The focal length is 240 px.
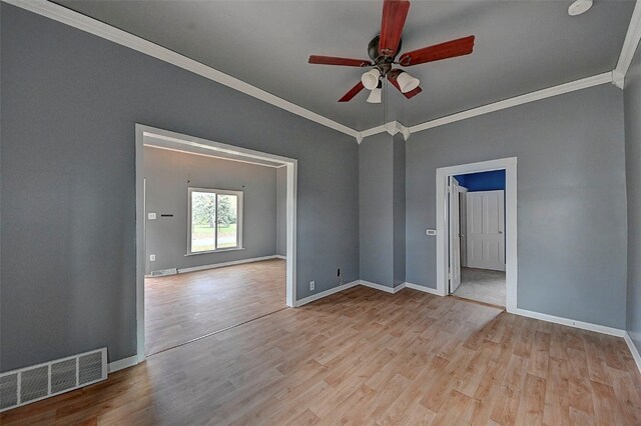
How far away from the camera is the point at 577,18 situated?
1.91m

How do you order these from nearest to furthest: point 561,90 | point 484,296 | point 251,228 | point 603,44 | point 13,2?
point 13,2 < point 603,44 < point 561,90 < point 484,296 < point 251,228

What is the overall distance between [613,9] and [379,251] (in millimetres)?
3556

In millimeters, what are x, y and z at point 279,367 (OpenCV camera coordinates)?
(-358, 1367, 2094)

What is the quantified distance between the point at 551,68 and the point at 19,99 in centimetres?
482

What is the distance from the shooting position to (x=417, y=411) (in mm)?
1628

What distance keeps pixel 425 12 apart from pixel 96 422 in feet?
12.1

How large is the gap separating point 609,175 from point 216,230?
710 cm

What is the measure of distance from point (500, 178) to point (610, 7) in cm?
468

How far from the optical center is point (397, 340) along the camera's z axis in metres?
2.56

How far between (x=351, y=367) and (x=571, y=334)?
2.60 metres

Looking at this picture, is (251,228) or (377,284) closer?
(377,284)

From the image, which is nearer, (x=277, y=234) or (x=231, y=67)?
(x=231, y=67)

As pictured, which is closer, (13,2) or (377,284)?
(13,2)

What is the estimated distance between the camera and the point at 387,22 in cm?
151

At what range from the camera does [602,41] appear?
7.14ft

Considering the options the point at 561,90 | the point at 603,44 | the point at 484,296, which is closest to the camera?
the point at 603,44

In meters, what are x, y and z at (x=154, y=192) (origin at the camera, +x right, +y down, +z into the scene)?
(-3.74, -0.46, 5.34)

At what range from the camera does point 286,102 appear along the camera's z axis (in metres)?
3.36

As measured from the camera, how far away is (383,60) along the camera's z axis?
203 cm

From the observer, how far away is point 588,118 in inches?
109

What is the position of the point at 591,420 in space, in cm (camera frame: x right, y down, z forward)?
(177, 135, 154)

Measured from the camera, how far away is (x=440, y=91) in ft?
10.2
